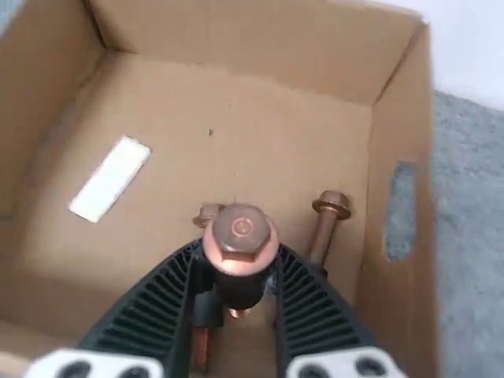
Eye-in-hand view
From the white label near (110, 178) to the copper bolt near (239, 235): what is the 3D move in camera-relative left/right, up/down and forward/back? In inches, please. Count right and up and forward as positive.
(3.0, -0.8, -3.6)
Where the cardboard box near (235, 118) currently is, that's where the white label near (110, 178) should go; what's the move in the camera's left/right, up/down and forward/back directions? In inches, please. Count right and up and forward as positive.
(2.6, 1.5, 1.1)
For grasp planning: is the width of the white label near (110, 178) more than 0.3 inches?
Yes
